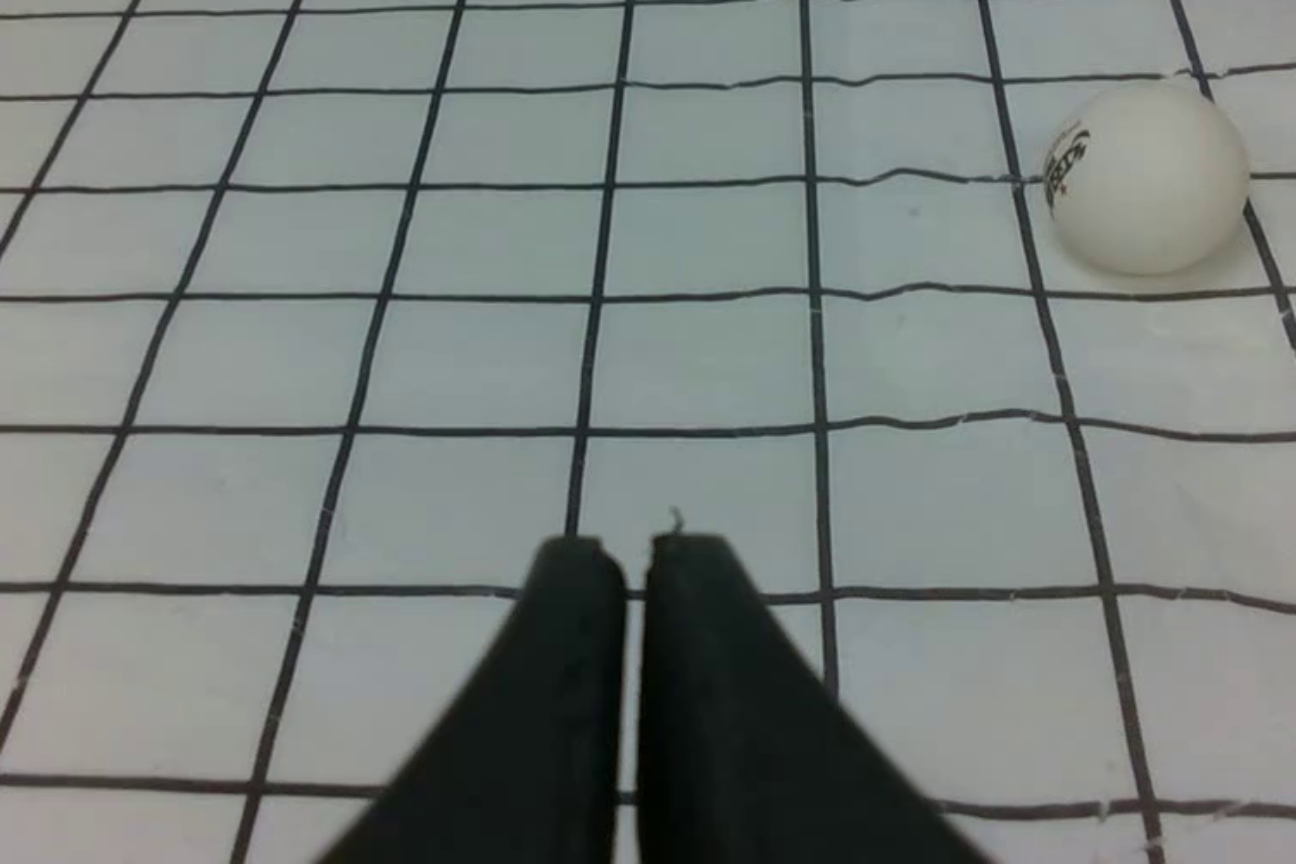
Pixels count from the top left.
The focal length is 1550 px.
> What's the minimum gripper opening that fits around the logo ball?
roughly 4.0 cm
